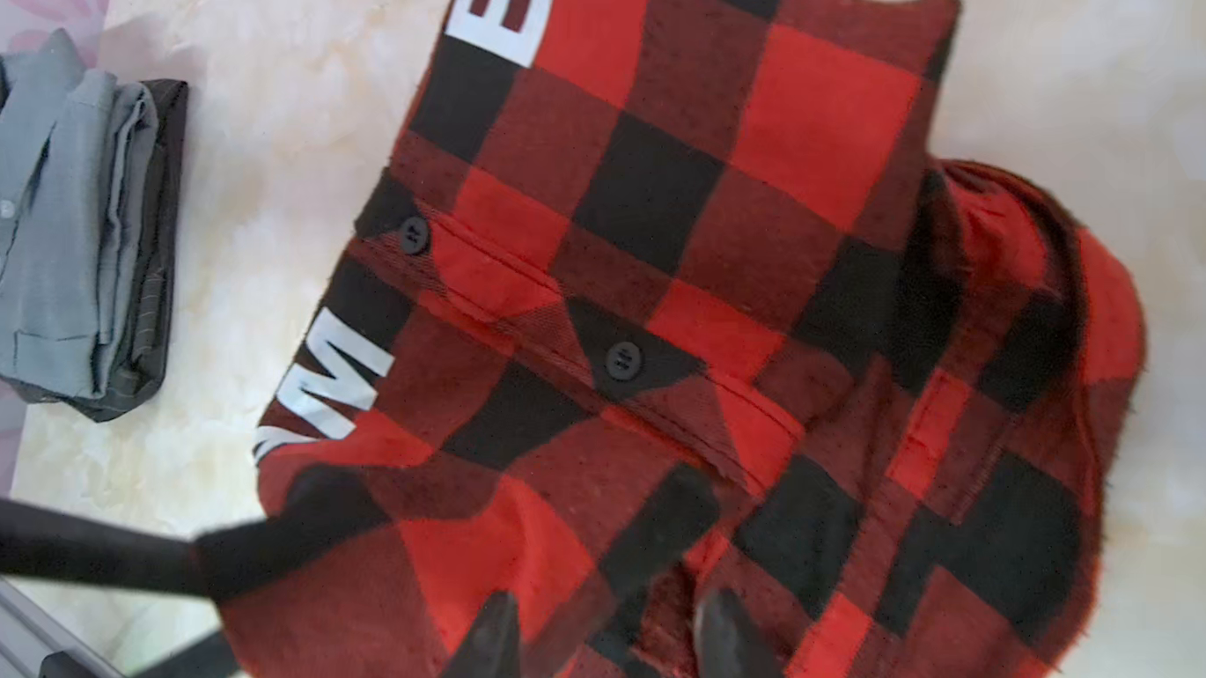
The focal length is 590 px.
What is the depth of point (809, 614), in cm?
19.1
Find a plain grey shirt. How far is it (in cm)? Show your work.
Position in the image: (48, 232)
Opposite edges: (21, 381), (73, 45)
Apparent span = √((73 - 21)² + (381 - 45)²) = 340 px
Actual span ≈ 22.3 cm
Depth = focal length · actual span / apparent span = 590 · 22.3 / 340 = 38.7 cm
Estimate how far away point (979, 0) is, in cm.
20.4
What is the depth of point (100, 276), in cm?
39.1
